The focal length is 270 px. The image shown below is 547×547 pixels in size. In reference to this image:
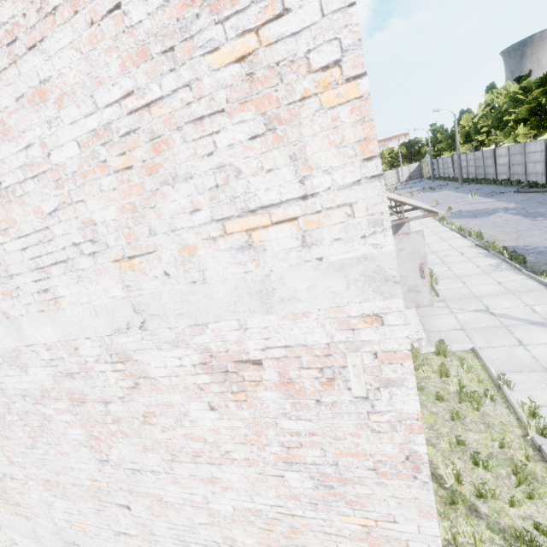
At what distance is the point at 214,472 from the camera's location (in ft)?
8.71

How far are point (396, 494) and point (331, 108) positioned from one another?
107 inches

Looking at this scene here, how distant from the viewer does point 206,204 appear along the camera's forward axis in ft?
5.74

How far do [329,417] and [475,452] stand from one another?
14.1 feet

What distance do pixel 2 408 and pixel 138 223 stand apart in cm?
355

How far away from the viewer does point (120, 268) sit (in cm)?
213

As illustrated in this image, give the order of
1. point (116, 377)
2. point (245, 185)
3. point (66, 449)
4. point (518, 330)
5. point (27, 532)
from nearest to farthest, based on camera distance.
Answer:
1. point (245, 185)
2. point (116, 377)
3. point (66, 449)
4. point (27, 532)
5. point (518, 330)

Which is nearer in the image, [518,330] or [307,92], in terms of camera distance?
[307,92]

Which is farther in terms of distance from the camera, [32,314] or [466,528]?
[466,528]

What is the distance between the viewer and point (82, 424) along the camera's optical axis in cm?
304

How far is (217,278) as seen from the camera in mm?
1909

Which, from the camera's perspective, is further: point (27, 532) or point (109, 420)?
point (27, 532)

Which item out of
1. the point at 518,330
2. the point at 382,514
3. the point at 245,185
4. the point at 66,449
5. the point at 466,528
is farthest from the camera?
the point at 518,330

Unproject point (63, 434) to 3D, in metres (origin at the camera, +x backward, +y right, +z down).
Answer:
(-3.24, -2.49, 1.91)

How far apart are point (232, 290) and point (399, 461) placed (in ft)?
5.71

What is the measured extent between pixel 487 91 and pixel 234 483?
2079 inches

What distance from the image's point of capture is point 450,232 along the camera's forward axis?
58.5ft

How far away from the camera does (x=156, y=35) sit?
1.50 meters

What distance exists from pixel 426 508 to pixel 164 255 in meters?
2.72

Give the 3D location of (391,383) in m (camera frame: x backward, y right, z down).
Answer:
(-1.80, 0.78, 0.72)

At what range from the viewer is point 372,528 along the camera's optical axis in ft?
7.55

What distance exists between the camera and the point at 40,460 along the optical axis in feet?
11.9

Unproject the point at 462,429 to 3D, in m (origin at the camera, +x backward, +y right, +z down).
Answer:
(-5.30, 3.67, 3.02)
